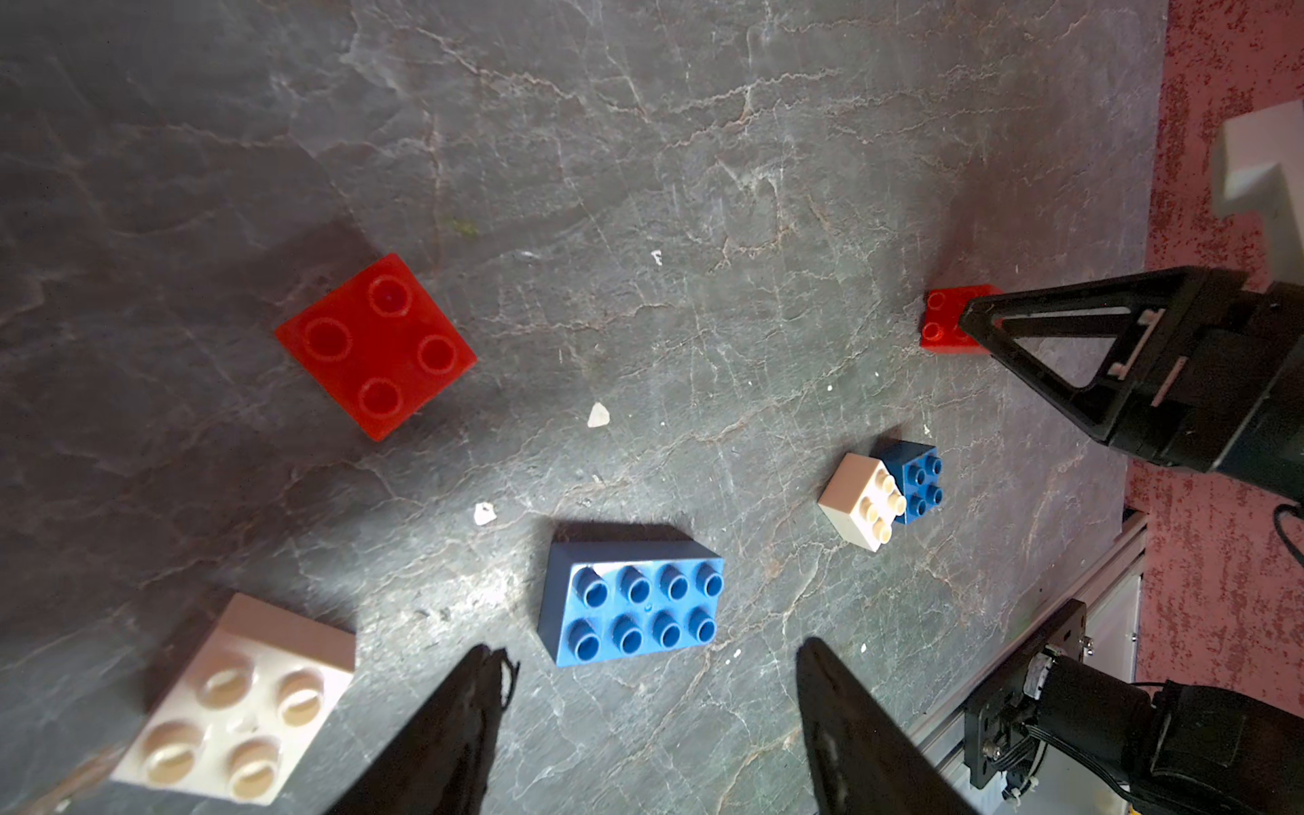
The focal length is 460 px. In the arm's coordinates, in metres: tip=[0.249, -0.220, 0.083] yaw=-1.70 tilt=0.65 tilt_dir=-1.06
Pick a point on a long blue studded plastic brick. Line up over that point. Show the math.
Long blue studded plastic brick: at (631, 598)
Spot straight below the gripper: (537, 545)
Offset right in the picture ≈ 0.025 m
Offset up in the picture ≈ -0.016 m
Picture right, in the arm's axes = (cos(yaw), sin(yaw)) = (cos(-1.70), sin(-1.70)) = (-0.129, -0.992)
Picture up, in the arm's axes = (-sin(yaw), cos(yaw)) = (0.992, -0.129)
Move = offset right × picture right + offset up × picture up = 0.025 × (-0.129, -0.992) + (-0.016) × (0.992, -0.129) = (-0.019, -0.023) m
Goal = tip + move = (0.249, -0.220) + (-0.019, -0.023) = (0.230, -0.243) m
Distance to move = √((-0.019)² + (-0.023)²) = 0.030 m
Lined up already (within 0.02 m)? 0.030 ≥ 0.02, so no
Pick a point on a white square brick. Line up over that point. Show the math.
White square brick: at (233, 725)
Spot straight below the gripper: (537, 545)
Offset right in the picture ≈ -0.077 m
Offset up in the picture ≈ -0.017 m
Picture right, in the arm's axes = (cos(yaw), sin(yaw)) = (cos(-1.70), sin(-1.70)) = (-0.129, -0.992)
Picture up, in the arm's axes = (-sin(yaw), cos(yaw)) = (0.992, -0.129)
Move = offset right × picture right + offset up × picture up = -0.077 × (-0.129, -0.992) + (-0.017) × (0.992, -0.129) = (-0.007, 0.079) m
Goal = tip + move = (0.249, -0.220) + (-0.007, 0.079) = (0.242, -0.141) m
Distance to move = √((-0.007)² + 0.079²) = 0.079 m
Lined up already (within 0.02 m)? 0.079 ≥ 0.02, so no
